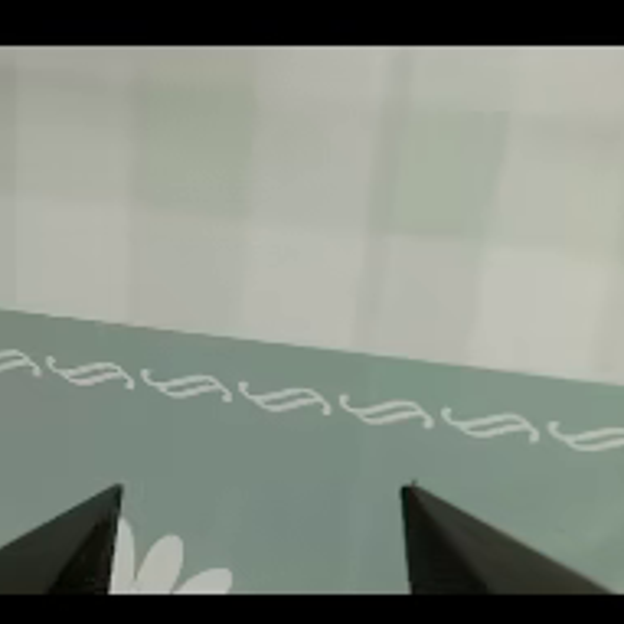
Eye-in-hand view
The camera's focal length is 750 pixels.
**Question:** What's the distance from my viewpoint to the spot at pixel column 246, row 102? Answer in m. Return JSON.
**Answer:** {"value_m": 0.26}

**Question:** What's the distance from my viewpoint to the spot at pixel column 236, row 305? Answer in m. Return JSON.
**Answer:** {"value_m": 0.27}

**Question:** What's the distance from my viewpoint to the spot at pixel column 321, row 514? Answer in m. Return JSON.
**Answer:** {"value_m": 0.28}

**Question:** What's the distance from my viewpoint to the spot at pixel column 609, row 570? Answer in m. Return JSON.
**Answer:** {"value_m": 0.28}

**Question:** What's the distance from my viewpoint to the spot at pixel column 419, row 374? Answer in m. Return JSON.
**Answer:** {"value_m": 0.27}

